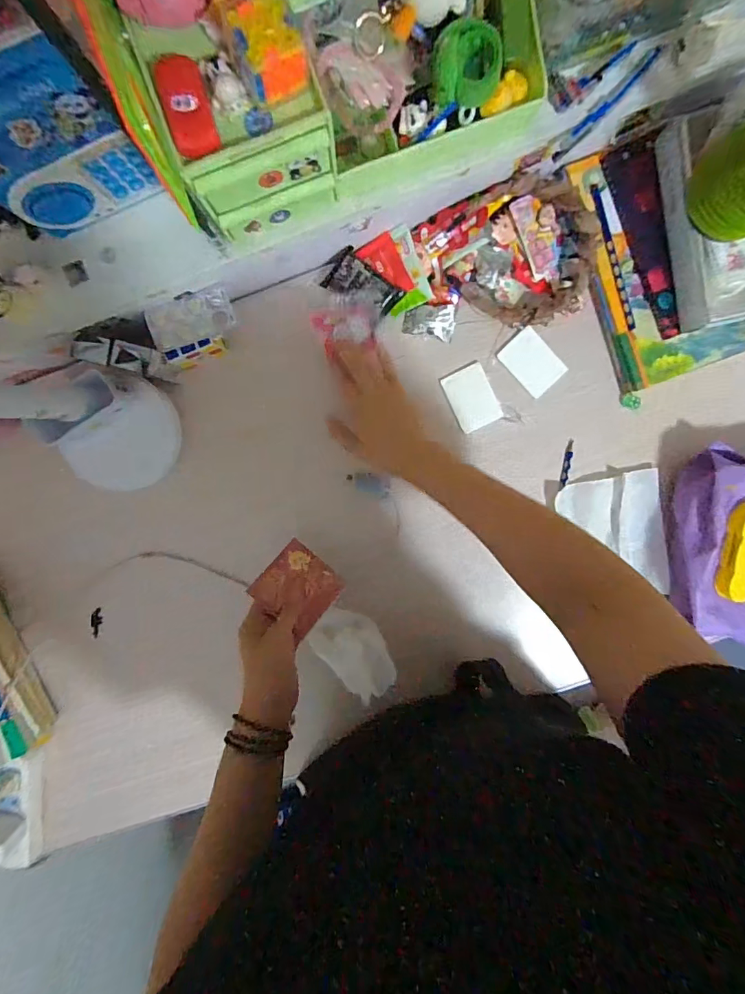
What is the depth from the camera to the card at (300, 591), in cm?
50.1
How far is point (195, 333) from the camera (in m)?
0.47
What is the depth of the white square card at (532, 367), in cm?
53.6
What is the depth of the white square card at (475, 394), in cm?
54.6
